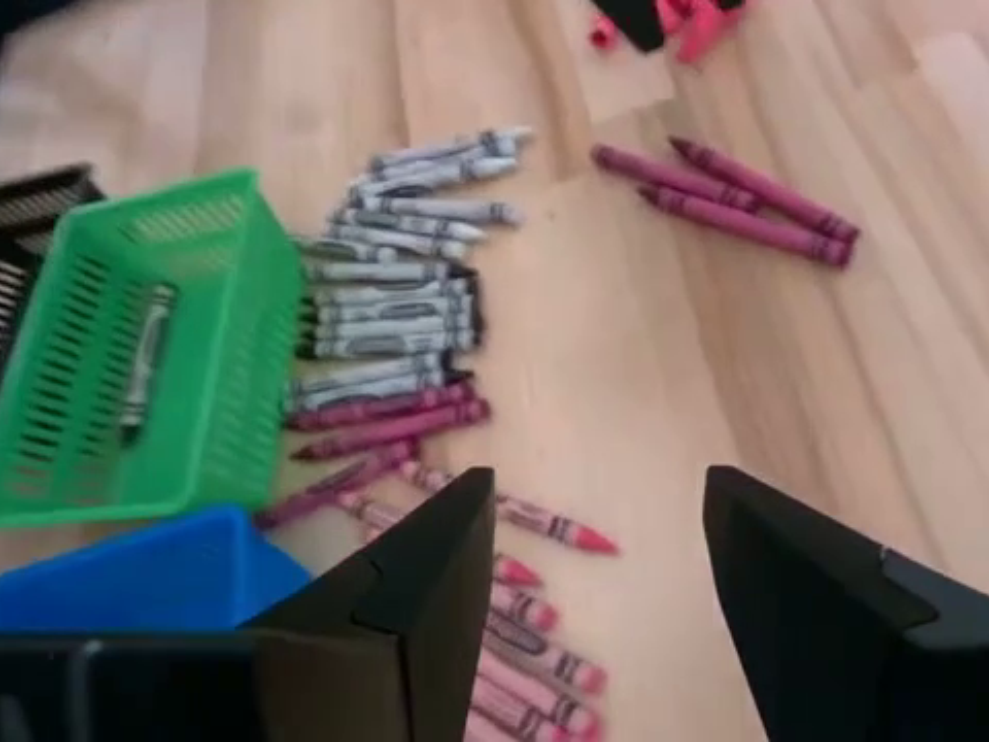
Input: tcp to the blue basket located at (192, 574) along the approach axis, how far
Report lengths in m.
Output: 0.114 meters
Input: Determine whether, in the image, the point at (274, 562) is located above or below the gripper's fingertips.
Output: below
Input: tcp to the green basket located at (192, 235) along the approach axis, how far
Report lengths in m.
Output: 0.231 meters
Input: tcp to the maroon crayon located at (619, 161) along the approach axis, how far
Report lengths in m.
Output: 0.216 meters
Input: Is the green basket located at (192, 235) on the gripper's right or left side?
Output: left
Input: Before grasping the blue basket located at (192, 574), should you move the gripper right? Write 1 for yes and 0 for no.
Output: 0
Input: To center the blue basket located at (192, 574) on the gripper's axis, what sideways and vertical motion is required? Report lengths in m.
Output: 0.143 meters to the left; 0.103 meters down
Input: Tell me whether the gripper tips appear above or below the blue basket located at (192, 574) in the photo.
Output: above
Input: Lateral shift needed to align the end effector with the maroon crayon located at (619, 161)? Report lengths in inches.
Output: 0.9 inches to the right
